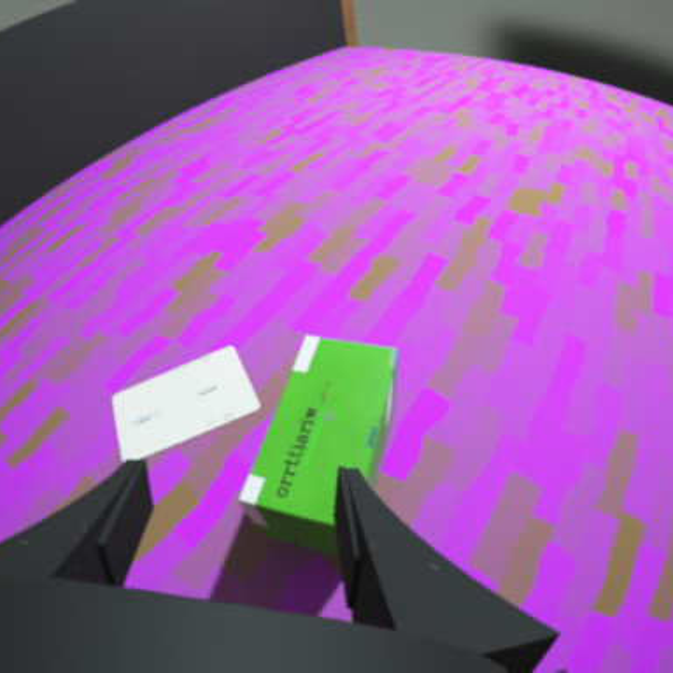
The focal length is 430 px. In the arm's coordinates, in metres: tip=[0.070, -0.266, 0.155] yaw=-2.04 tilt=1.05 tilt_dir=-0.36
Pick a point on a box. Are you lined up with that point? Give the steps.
Box: at (321, 439)
Where the gripper would land, going straight down: (297, 568)
Offset right in the image ≈ 0.016 m
Offset up in the image ≈ 0.041 m
Image right, in the arm's axes = (cos(yaw), sin(yaw)) = (cos(-2.04), sin(-2.04)) = (-0.452, -0.892)
Image up, in the arm's axes = (-sin(yaw), cos(yaw)) = (0.892, -0.452)
Move = offset right × image right + offset up × image up = 0.016 × (-0.452, -0.892) + 0.041 × (0.892, -0.452) = (0.029, -0.033) m
Goal = tip + move = (0.070, -0.266) + (0.029, -0.033) = (0.099, -0.299) m
Length of the move = √(0.029² + (-0.033)²) = 0.044 m
Lined up (within 0.02 m)? 0.044 ≥ 0.02, so no
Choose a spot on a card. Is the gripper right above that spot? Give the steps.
Card: at (183, 403)
Where the gripper would land, going straight down: (297, 568)
Offset right in the image ≈ -0.068 m
Offset up in the image ≈ 0.097 m
Image right, in the arm's axes = (cos(yaw), sin(yaw)) = (cos(-2.04), sin(-2.04)) = (-0.452, -0.892)
Image up, in the arm's axes = (-sin(yaw), cos(yaw)) = (0.892, -0.452)
Move = offset right × image right + offset up × image up = -0.068 × (-0.452, -0.892) + 0.097 × (0.892, -0.452) = (0.117, 0.017) m
Goal = tip + move = (0.070, -0.266) + (0.117, 0.017) = (0.187, -0.249) m
Length of the move = √(0.117² + 0.017²) = 0.118 m
Lined up (within 0.02 m)? 0.118 ≥ 0.02, so no
